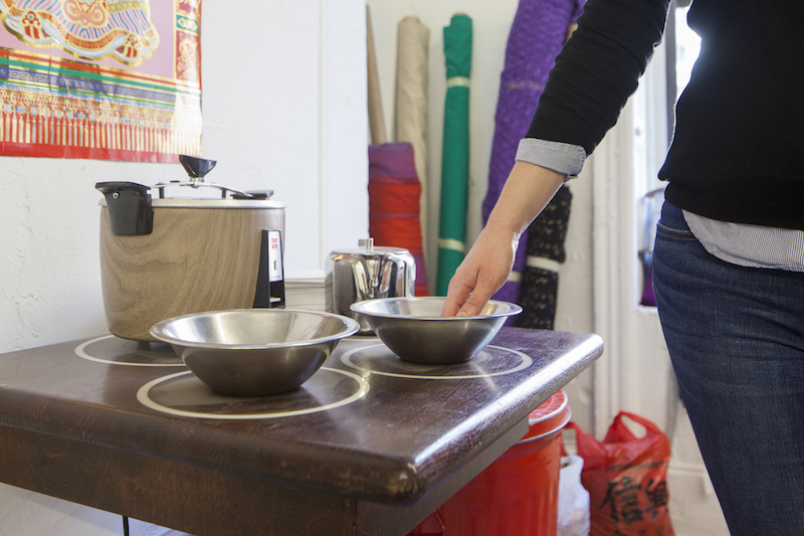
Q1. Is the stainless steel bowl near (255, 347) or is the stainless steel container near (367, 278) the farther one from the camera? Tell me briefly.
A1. The stainless steel container, by depth.

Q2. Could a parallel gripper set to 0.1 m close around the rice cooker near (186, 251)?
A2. No.

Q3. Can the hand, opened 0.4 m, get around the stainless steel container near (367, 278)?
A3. Yes.

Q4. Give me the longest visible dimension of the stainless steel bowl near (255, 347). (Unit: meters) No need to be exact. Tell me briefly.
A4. around 0.2 m

